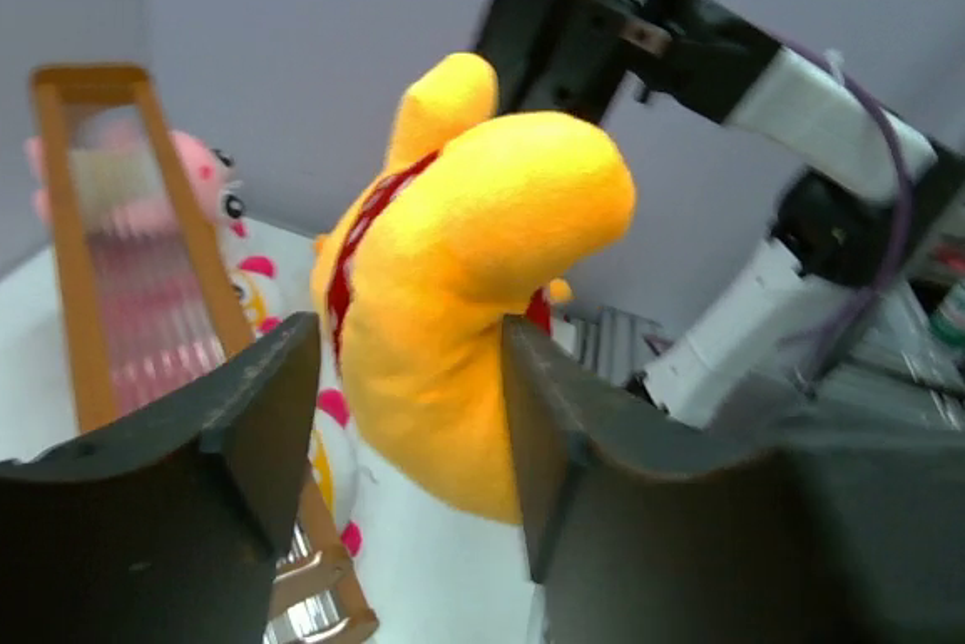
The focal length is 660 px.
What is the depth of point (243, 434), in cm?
8.8
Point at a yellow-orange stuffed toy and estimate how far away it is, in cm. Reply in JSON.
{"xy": [484, 208], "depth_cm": 13.0}
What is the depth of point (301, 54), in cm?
88.6
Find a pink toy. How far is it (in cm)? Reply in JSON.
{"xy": [208, 168], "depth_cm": 67.9}
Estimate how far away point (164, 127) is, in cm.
59.3
